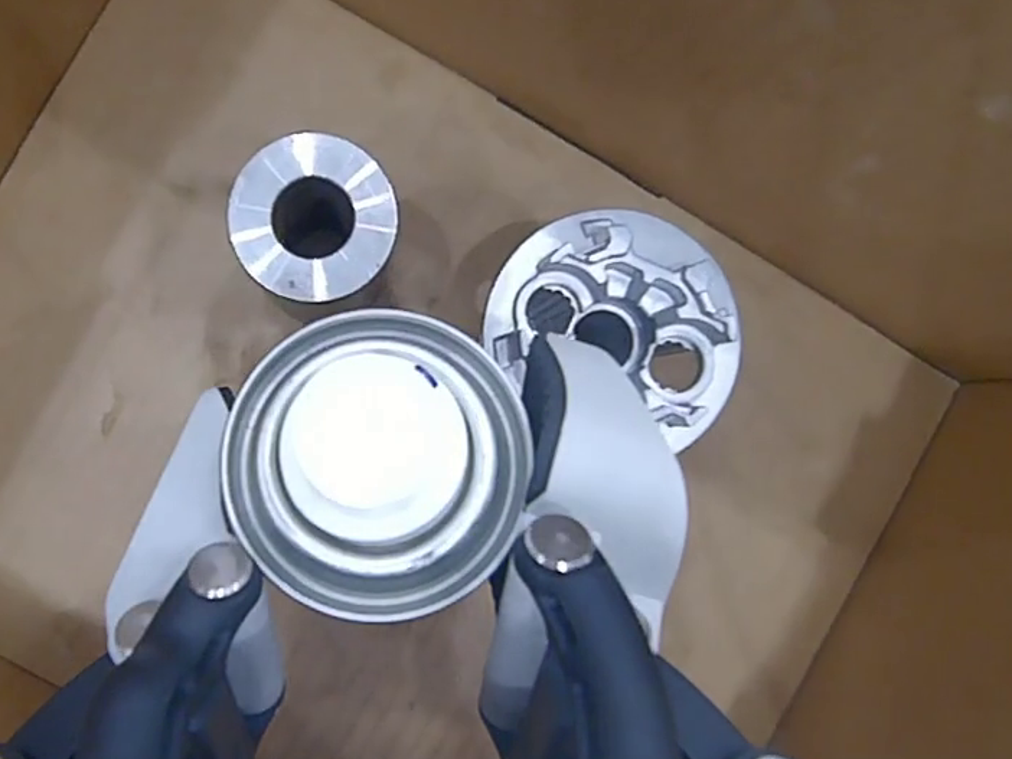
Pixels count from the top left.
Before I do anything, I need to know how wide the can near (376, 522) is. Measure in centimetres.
The can near (376, 522): about 4 centimetres.
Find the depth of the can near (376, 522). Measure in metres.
I'd say 0.09 metres.
